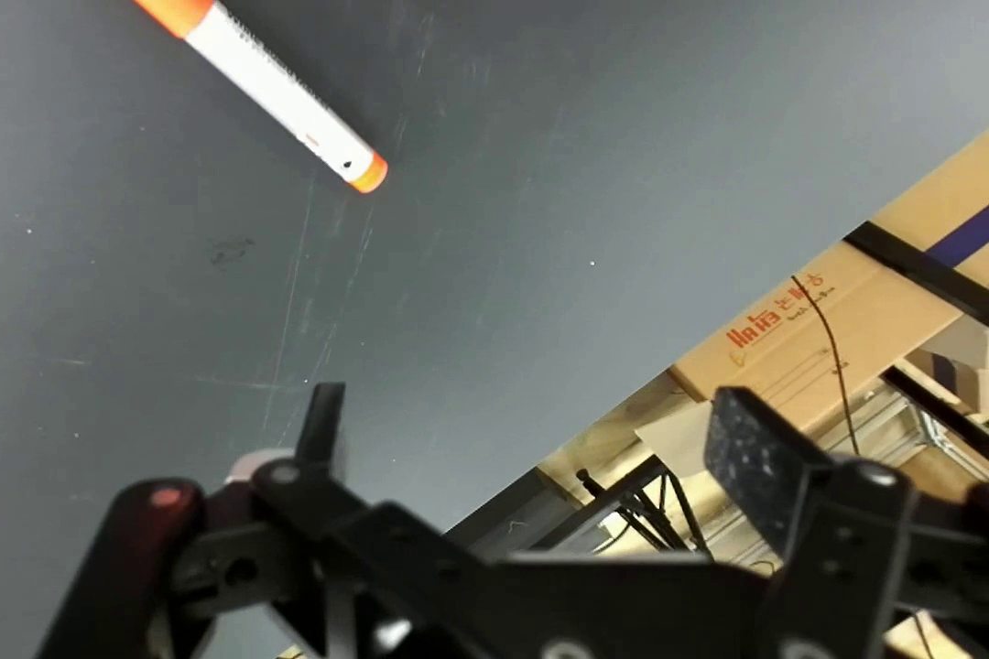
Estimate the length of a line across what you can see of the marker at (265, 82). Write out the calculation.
Real size ≈ 1.7 cm
Endpoints: (252, 98), (281, 63)
Size in pixels = √((281 − 252)² + (98 − 63)²) = 45 px
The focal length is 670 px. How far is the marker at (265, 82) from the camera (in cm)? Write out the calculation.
Distance from the camera = focal length × real size ÷ size in pixels = 670 × 1.7 ÷ 45 = 25.3 cm
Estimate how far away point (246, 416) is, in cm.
35.7
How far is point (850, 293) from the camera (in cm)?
126.8
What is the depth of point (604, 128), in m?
0.320
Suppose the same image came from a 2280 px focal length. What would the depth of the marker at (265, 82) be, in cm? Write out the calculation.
Distance from the camera = focal length × real size ÷ size in pixels = 2280 × 1.7 ÷ 45 = 86.1 cm
